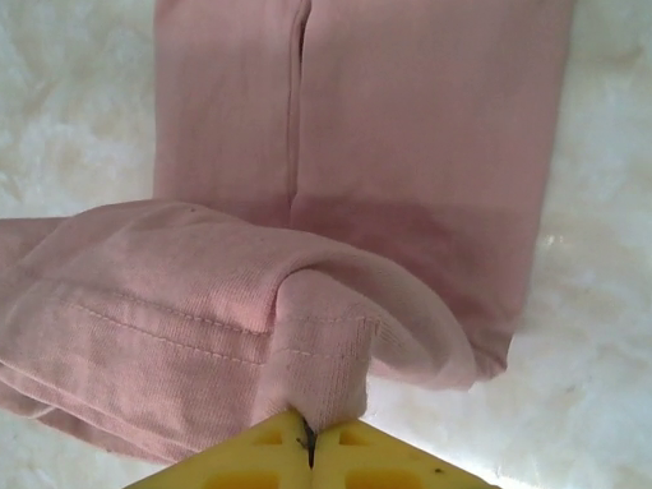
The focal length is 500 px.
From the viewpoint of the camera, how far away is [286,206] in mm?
257

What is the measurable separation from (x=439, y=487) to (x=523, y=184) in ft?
0.563

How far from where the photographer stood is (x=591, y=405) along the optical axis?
0.210 metres

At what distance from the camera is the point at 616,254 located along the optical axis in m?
0.203

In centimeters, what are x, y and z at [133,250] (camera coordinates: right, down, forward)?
(-4.7, 0.2, 12.1)

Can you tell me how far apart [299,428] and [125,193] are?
28.7cm

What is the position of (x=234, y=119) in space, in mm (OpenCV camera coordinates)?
(-50, -67, 271)

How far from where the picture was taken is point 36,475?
0.399 meters

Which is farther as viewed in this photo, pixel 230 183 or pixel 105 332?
pixel 230 183

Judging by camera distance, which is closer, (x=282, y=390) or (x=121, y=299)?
(x=282, y=390)

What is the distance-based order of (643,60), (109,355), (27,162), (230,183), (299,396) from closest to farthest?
(299,396)
(109,355)
(643,60)
(230,183)
(27,162)

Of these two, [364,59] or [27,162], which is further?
[27,162]

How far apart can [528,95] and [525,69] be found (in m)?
0.011

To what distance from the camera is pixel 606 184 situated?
0.666ft

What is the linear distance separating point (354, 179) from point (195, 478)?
186mm

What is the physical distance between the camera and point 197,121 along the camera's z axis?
0.281 metres

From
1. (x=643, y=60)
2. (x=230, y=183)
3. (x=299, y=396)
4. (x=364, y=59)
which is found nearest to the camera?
(x=299, y=396)

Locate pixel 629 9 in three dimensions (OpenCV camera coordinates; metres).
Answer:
(0.117, -0.090, 0.196)

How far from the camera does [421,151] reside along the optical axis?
0.226 metres

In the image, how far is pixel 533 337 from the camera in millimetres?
219

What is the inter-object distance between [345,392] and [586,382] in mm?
169

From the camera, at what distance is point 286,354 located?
0.087m

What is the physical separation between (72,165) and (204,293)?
30.1 cm
